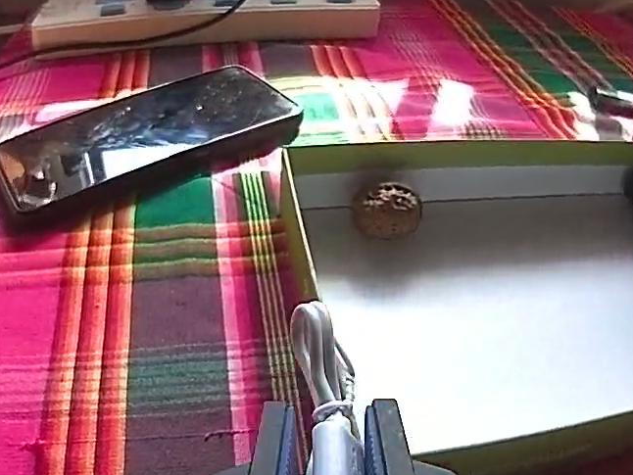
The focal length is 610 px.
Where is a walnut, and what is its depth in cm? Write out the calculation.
Position in the image: (388, 212)
Edges: (352, 211), (421, 211)
Apparent size = 421 - 352 = 69 px
Physical size ≈ 2.9 cm
Distance from the camera = focal length × physical size / apparent size = 610 × 2.9 / 69 = 25.6 cm
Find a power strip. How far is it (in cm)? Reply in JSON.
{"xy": [328, 8], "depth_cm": 40.9}
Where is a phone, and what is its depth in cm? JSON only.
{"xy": [149, 140], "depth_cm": 29.3}
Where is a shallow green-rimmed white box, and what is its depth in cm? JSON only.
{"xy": [530, 331], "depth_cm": 23.4}
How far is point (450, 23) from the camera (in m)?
0.47
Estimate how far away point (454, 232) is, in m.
0.27
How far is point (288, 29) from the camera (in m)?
0.41
